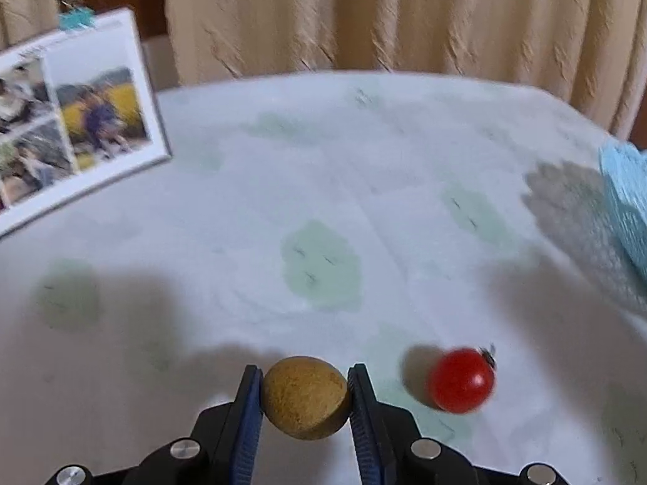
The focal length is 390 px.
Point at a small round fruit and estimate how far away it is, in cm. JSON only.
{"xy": [305, 397], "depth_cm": 10.5}
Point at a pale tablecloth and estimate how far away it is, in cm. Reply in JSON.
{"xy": [247, 216], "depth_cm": 25.0}
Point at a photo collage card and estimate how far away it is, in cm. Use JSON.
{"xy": [2, 147], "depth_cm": 21.8}
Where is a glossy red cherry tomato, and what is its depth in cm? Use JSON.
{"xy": [460, 379], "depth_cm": 14.4}
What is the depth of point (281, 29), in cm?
50.3
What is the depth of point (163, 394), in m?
0.161
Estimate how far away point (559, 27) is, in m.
0.597
